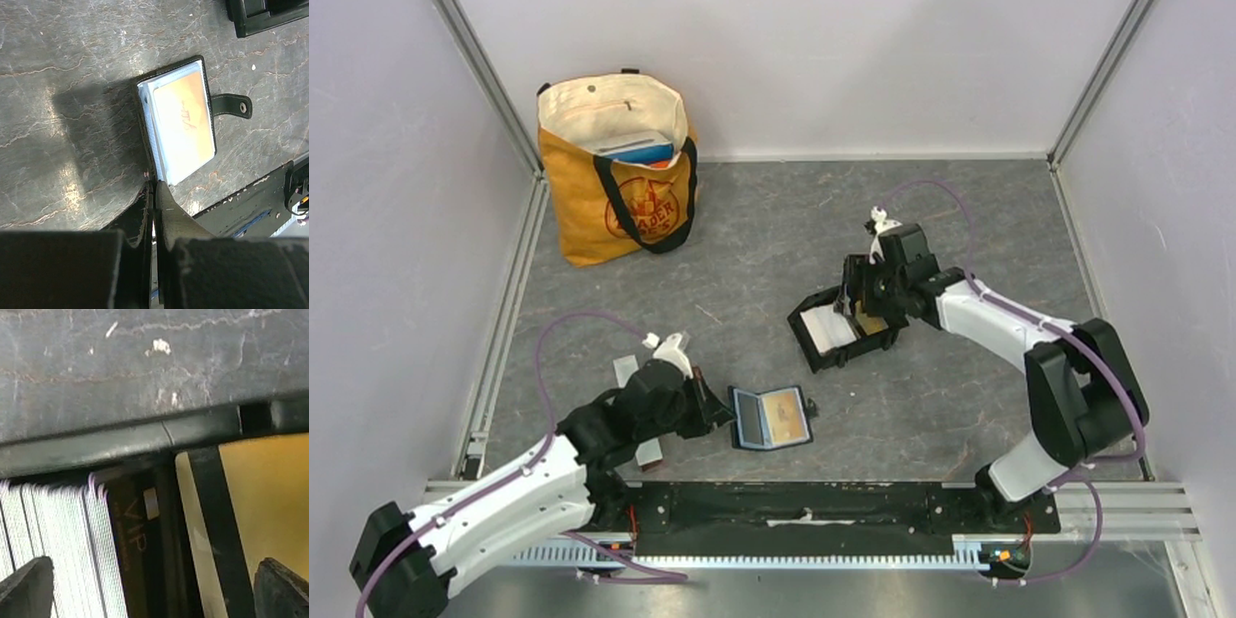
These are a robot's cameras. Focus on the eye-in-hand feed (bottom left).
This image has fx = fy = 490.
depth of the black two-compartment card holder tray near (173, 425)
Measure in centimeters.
12.4

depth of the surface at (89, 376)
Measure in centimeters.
21.7

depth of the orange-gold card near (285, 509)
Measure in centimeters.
17.5

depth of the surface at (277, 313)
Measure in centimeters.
18.6

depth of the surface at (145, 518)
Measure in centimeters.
17.4

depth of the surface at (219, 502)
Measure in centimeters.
18.3

